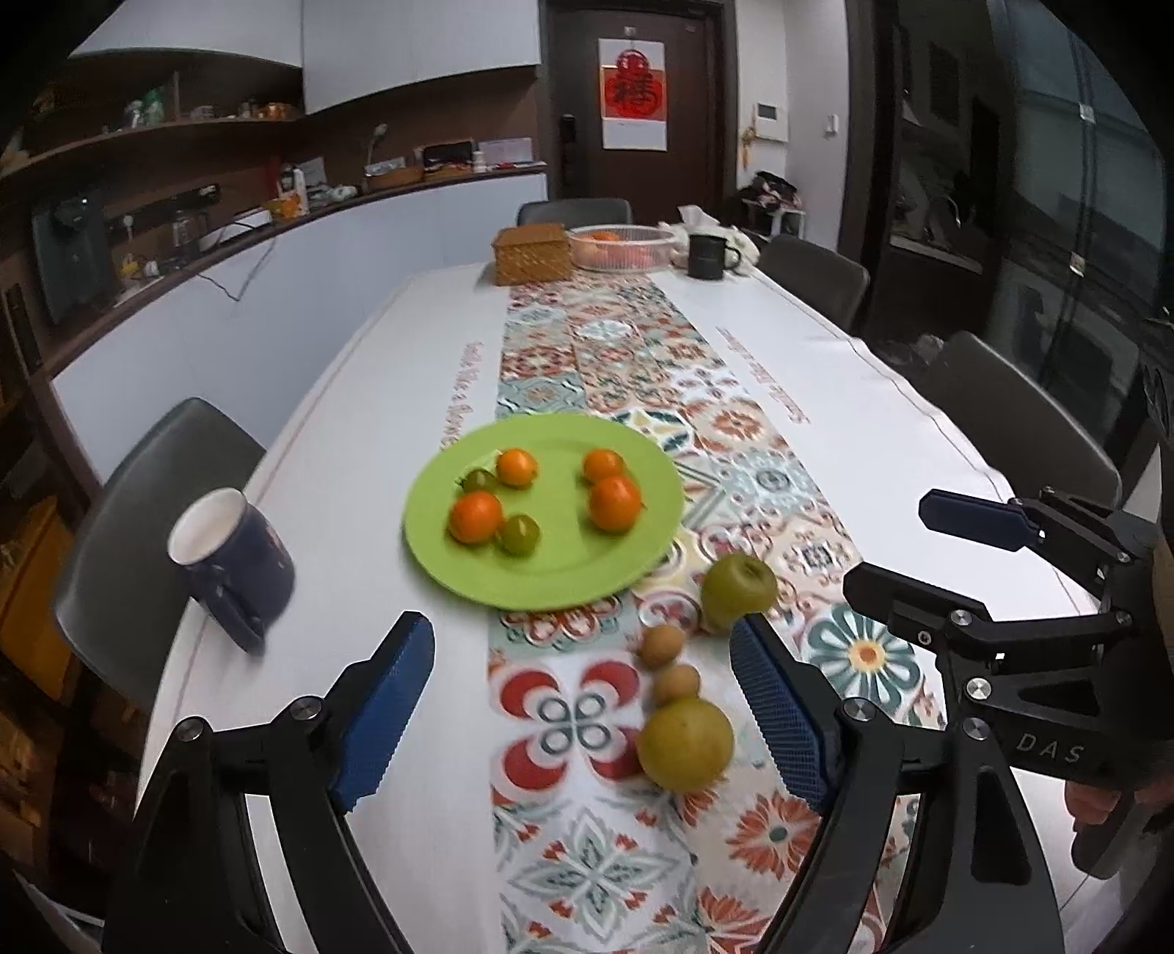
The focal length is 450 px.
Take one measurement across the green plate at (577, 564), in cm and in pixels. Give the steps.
True size ≈ 21.5 cm
Edges: (404, 512), (682, 512)
Apparent size = 682 − 404 = 278 px
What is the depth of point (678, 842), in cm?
18.0
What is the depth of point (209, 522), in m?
0.26
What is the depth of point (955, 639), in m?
0.09
